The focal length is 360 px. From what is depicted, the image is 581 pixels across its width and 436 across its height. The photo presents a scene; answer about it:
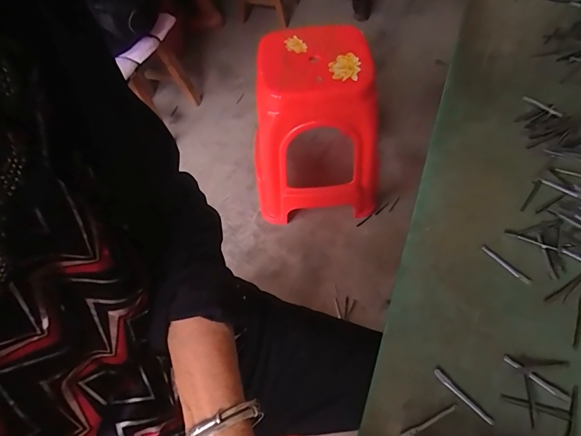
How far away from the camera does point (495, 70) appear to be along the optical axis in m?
0.649

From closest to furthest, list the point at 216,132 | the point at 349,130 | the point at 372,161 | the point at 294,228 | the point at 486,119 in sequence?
the point at 486,119
the point at 349,130
the point at 372,161
the point at 294,228
the point at 216,132

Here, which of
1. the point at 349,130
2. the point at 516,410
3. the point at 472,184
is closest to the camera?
the point at 516,410

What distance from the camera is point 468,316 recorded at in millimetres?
425

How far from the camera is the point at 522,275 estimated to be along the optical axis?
1.471 ft

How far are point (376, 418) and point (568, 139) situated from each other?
0.507 metres

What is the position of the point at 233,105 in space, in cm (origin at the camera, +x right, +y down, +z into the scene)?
(-24.9, -49.2, 157.8)

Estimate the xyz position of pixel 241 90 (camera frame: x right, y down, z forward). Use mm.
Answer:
(-222, -570, 1625)

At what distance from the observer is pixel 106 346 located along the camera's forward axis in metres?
0.276

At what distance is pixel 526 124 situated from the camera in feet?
1.903

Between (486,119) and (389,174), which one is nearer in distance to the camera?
(486,119)

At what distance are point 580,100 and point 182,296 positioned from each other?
68.8 centimetres

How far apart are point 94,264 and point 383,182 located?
1.181 m

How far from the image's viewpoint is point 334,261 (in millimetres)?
1141

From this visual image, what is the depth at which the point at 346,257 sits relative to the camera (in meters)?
1.157

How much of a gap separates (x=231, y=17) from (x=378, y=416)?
2.156m

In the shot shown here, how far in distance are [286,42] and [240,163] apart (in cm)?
56.4

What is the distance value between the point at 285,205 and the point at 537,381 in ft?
2.823

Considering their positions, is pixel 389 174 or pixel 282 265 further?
pixel 389 174

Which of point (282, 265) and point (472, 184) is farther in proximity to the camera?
point (282, 265)

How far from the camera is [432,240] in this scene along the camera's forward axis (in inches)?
19.23

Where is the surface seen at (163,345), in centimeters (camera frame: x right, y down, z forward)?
(-11.1, 11.1, 31.6)

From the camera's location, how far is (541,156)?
54.6 centimetres
